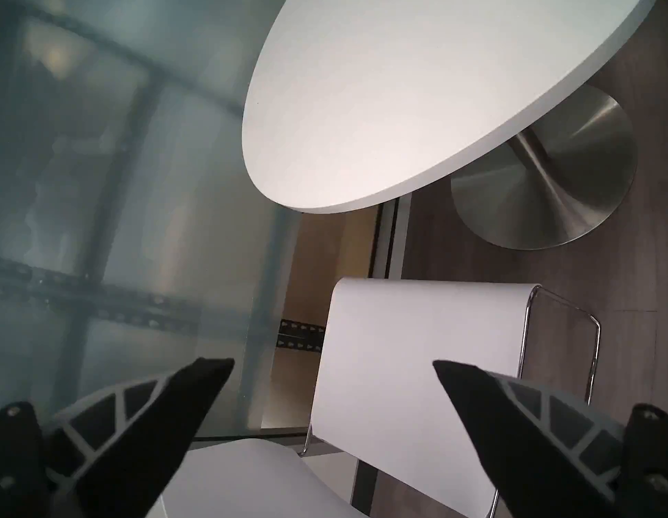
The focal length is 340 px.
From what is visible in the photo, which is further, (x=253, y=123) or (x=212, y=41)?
(x=212, y=41)

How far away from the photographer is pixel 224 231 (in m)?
0.898

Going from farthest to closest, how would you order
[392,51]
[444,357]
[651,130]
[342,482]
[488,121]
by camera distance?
[342,482] → [651,130] → [444,357] → [392,51] → [488,121]

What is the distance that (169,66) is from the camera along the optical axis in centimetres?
81.1

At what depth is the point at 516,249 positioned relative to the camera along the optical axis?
0.983m

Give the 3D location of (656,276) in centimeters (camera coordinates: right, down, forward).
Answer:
(78.2, 3.3, 68.7)

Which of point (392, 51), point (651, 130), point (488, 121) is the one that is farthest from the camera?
point (651, 130)

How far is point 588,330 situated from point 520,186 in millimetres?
479

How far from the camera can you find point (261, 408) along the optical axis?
927 millimetres

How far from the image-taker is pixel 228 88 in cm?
92.4

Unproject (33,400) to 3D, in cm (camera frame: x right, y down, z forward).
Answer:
(-61.3, 28.1, 55.8)

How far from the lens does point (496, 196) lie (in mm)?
1070

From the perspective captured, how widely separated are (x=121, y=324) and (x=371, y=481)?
96.3 centimetres

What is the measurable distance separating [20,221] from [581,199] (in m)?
1.353

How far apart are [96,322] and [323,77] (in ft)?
2.221

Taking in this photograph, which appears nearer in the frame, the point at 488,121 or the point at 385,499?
the point at 488,121

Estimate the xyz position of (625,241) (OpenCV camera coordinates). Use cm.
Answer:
(74.9, -5.2, 76.4)

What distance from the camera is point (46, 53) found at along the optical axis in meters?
0.607

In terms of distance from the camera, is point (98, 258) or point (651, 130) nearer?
point (98, 258)

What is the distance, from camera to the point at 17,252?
1.877 ft

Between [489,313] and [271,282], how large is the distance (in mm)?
636

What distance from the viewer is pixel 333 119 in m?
0.489

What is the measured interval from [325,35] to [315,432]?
2.679 feet
